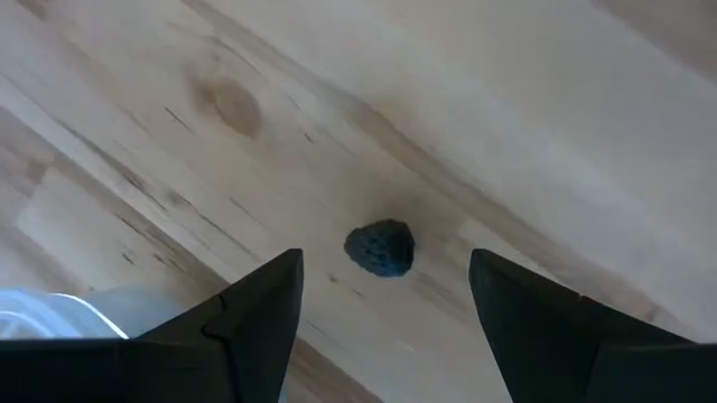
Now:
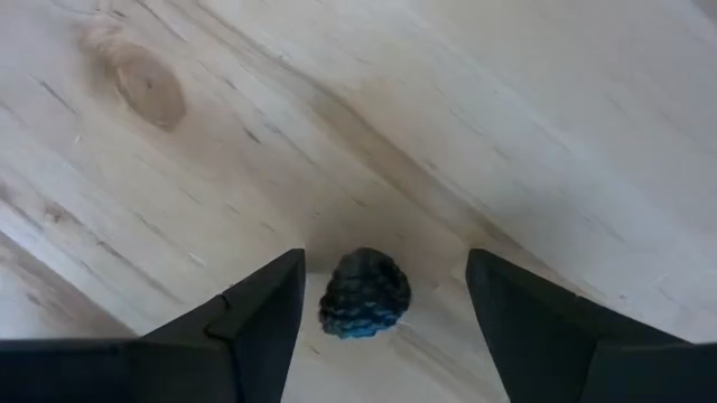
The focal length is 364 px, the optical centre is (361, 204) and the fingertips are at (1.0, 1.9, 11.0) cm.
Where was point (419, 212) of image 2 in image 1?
[430, 187]
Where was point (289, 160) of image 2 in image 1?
[336, 155]
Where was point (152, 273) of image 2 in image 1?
[239, 239]
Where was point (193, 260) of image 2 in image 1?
[268, 229]
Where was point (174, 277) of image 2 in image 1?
[255, 241]
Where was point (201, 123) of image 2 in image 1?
[272, 130]
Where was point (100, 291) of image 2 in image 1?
[204, 252]
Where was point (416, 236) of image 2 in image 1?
[429, 205]
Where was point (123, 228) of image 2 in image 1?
[219, 207]
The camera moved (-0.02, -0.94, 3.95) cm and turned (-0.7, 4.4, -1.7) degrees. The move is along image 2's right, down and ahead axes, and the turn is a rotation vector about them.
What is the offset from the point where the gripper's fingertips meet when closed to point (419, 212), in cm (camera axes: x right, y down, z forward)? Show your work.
In image 1: (430, 187)
Lens distortion: small
With the camera's turn undone = (430, 187) rotated by (0.7, -4.4, 1.7) degrees = (402, 184)
Parallax in y = 184 - 212 = -28 px
Pixels from centre = 184 - 204 = -20 px
Depth = (focal length * move down - pixels from centre * move ahead) / parallax = (364 * (-0.94) - (-20) * 3.95) / (-28) = (-342.16 - (-79)) / (-28) = -263.16 / (-28) = 9.4 cm
Right of the camera = (x - centre x) * depth / focal length = (419 - 361) * 9.4 / 364 = 1.5 cm
Down from the camera = (y - centre y) * depth / focal length = (212 - 204) * 9.4 / 364 = 0.2 cm
Offset = (right, down, depth) - fingertips = (1.5, 0.2, 9.4) - (1.0, 1.9, 11.0) = (0.5, -1.7, -1.6) cm
Would the fingertips close on that exact spot? no
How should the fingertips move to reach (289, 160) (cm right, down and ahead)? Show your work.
In image 1: (336, 155)
Lens distortion: small
With the camera's turn undone = (336, 155) rotated by (0.7, -4.4, 1.7) degrees = (309, 149)
Parallax in x = 309 - 289 = 20 px
Pixels from centre = 309 - 361 = -52 px
Depth = (focal length * move right - pixels from centre * move ahead) / parallax = (364 * (-0.02) - (-52) * 3.95) / 20 = (-7.28 - (-205.4)) / 20 = 198.12 / 20 = 9.9 cm
Right of the camera = (x - centre x) * depth / focal length = (289 - 361) * 9.9 / 364 = -2.0 cm
Down from the camera = (y - centre y) * depth / focal length = (160 - 204) * 9.9 / 364 = -1.2 cm
Offset = (right, down, depth) - fingertips = (-2.0, -1.2, 9.9) - (1.0, 1.9, 11.0) = (-3.0, -3.1, -1.1) cm
Would the fingertips close on that exact spot? no
